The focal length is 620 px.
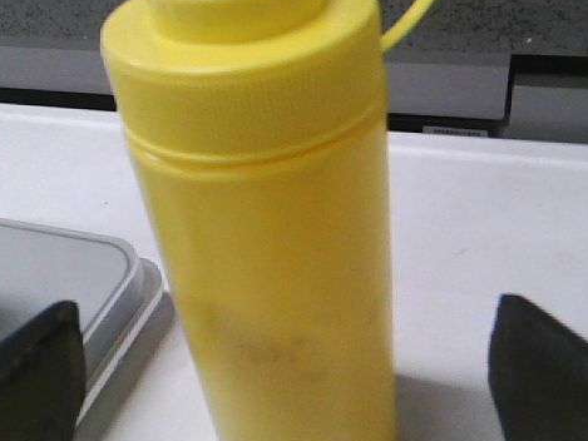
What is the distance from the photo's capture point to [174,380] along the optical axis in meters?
0.261

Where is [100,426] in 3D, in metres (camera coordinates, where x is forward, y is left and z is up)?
(0.247, 0.075, -0.080)

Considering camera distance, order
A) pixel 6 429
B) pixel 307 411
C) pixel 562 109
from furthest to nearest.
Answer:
pixel 562 109 → pixel 307 411 → pixel 6 429

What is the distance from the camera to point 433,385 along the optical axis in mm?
246

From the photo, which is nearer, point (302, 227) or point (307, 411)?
point (302, 227)

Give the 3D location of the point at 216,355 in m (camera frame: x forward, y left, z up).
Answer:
(0.157, 0.019, -0.033)

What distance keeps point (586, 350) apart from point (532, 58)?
29.5 cm

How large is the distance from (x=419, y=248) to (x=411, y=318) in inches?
1.76

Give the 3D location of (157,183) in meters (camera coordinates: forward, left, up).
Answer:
(0.126, 0.028, 0.008)

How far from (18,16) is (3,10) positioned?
0.040 ft

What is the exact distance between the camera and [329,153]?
0.121 meters

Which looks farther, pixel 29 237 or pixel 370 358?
pixel 29 237

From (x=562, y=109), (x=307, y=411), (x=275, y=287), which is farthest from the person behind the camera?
(x=562, y=109)

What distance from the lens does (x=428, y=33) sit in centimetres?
33.7

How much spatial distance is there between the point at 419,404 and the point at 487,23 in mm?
201

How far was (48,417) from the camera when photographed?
96mm

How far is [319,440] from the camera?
17.7 cm

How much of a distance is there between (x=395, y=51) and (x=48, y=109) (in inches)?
10.53

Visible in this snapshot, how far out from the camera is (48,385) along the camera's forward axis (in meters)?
0.096

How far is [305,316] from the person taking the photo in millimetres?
144

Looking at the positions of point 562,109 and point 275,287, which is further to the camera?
point 562,109

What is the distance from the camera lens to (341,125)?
0.392 feet

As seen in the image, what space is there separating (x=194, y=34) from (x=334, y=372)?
92 millimetres
